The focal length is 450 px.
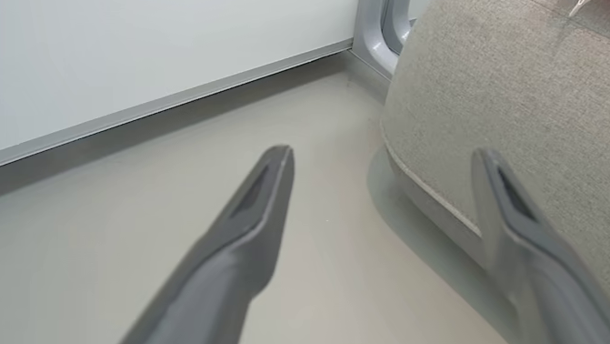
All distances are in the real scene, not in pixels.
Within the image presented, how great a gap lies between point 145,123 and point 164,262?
233mm

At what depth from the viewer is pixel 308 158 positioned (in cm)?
63.2

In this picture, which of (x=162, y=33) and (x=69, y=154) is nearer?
(x=162, y=33)

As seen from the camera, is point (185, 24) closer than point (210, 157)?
Yes

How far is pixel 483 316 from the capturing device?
0.491 meters

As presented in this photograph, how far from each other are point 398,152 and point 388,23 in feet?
1.118

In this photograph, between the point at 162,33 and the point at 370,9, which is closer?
the point at 162,33

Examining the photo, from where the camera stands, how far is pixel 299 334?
46.9 cm

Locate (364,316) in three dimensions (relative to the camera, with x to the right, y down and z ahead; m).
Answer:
(0.065, 0.155, 0.486)

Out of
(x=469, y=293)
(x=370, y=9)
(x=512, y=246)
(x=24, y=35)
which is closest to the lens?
(x=512, y=246)

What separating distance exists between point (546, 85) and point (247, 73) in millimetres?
424

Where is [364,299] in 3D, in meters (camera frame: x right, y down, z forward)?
(0.067, 0.141, 0.498)

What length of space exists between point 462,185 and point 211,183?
323 mm

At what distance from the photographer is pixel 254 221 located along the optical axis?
0.088 m

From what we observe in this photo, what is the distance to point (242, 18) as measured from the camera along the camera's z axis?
569 mm

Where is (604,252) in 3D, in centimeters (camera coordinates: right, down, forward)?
(23.1, 6.4, 31.7)

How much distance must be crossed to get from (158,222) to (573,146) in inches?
17.62

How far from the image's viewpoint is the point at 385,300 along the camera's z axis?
0.498 m

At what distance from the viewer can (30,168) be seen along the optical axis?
0.590 metres

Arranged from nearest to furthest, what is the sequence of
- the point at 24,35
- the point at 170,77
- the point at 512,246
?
the point at 512,246 → the point at 24,35 → the point at 170,77

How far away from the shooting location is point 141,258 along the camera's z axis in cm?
51.7

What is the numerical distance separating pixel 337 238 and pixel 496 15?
1.042ft

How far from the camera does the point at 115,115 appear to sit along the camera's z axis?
0.559 m
